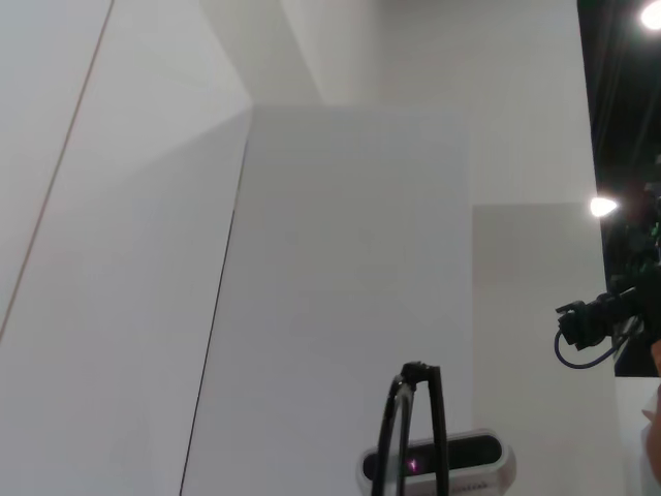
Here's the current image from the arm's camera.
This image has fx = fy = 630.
Question: How far do you reckon the point at column 307, row 186 is from the point at column 214, row 65 (m)? Tell me briefly.
Answer: approx 0.238 m

Question: Which object has the greater depth, the point at column 99, row 395 or the point at column 415, row 179? Answer in a sentence.
Answer: The point at column 415, row 179 is deeper.

Question: What's the as-the-crow-flies distance from the point at column 331, row 124 to the point at column 350, row 23 (m)? Tell me briefly.
Answer: Roughly 0.998 m.

Question: Now find how far the point at column 415, row 179 is from the point at column 652, row 92. Measure in m. Tell me briefly.
Answer: Approximately 3.410 m.

Question: Which is farther out, the point at column 331, row 124 or the point at column 350, row 23? Answer in a sentence.
Answer: The point at column 350, row 23 is farther.

Question: Which is nearer in depth, the point at column 307, row 186 or the point at column 652, row 92? Tell me briefly.
Answer: The point at column 307, row 186, I think.

